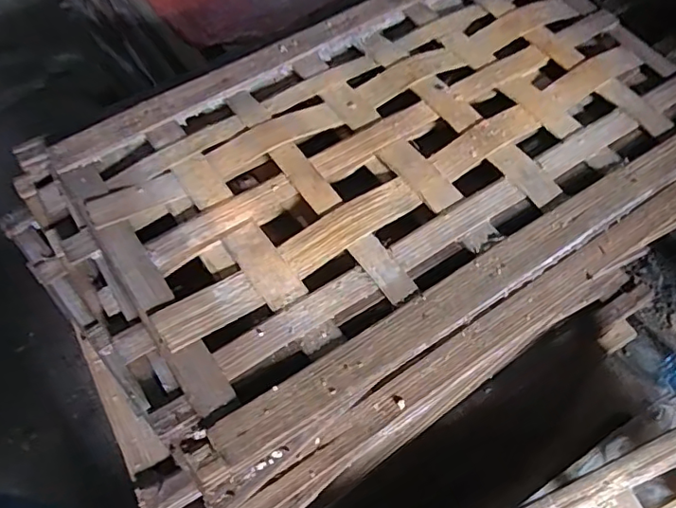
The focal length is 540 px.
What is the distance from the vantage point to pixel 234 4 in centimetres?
83.0

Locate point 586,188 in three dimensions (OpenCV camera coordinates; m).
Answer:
(0.205, -0.054, 0.429)

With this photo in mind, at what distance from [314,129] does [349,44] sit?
4.67 inches

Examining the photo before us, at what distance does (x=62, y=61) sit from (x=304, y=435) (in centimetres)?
125.5

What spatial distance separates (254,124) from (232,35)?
368 millimetres

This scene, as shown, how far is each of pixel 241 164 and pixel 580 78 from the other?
320mm

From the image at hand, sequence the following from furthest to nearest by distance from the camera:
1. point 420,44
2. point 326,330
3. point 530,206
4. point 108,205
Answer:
point 420,44
point 108,205
point 530,206
point 326,330

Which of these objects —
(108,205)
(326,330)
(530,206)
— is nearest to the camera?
(326,330)

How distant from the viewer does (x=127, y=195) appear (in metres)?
0.48

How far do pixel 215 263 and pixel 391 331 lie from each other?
0.15 meters

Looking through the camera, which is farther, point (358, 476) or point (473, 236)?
point (358, 476)

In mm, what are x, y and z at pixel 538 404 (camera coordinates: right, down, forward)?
(272, 204, 686)

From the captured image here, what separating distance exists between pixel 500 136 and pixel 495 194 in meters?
0.06

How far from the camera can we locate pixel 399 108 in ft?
1.66

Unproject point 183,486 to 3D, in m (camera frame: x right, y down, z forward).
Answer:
(-0.111, 0.170, 0.392)

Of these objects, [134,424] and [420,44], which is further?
[420,44]

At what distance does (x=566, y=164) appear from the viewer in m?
0.45

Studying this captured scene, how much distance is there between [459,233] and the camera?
42.1cm

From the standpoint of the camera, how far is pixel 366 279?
1.341ft

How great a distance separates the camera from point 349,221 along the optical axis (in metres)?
0.43

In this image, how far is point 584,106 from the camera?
498mm

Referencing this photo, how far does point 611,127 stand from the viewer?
46.7 cm
